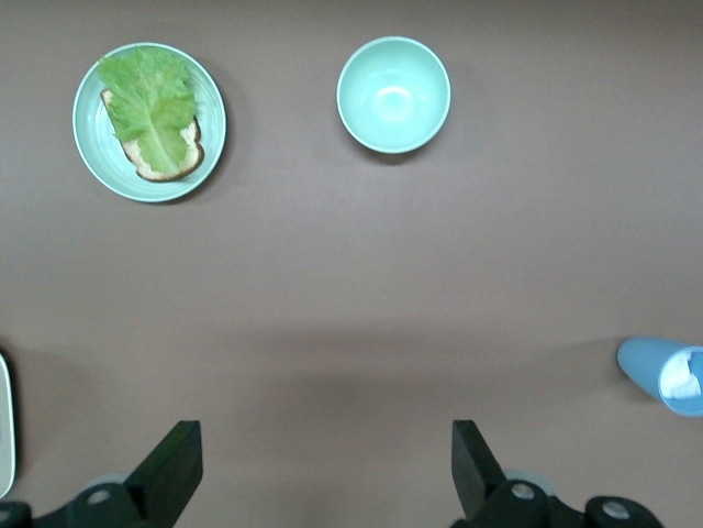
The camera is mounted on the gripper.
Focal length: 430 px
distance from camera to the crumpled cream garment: Not found
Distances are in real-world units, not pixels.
point (648, 454) → point (469, 470) length: 25 inches
green bowl visible: Yes
measured distance point (456, 56) to the green plate near (210, 105): 13 inches
